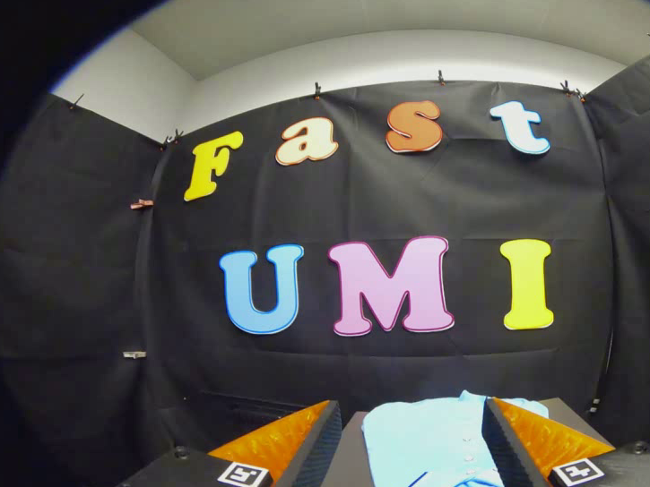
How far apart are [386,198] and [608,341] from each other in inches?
36.63

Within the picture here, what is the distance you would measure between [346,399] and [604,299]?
3.041ft

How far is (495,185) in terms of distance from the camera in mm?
819

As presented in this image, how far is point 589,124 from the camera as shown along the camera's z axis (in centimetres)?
76.3

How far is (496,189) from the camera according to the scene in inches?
32.08

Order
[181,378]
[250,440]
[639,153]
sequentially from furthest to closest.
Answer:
[181,378] > [639,153] > [250,440]

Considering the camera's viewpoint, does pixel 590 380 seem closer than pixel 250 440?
No

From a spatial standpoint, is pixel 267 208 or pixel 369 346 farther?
pixel 267 208

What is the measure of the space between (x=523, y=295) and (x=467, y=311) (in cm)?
18.3

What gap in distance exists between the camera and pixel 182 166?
1.275m

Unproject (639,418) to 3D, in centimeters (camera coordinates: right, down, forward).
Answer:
(86.9, 56.8, 30.3)

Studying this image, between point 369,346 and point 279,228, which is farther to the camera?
point 279,228

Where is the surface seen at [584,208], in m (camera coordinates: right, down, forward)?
(0.837, -0.182, 0.698)

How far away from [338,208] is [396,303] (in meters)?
0.391

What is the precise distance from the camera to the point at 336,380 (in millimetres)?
803

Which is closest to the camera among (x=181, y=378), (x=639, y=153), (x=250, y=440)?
(x=250, y=440)

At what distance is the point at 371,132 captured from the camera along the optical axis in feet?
3.295

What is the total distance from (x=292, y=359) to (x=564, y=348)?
0.866m

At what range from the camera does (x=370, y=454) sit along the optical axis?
0.917 feet

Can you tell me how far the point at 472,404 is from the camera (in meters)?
0.347

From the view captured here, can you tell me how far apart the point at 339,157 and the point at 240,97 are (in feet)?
3.072

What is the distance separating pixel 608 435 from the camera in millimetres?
385

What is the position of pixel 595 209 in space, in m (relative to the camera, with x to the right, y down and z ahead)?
(0.887, -0.182, 0.681)
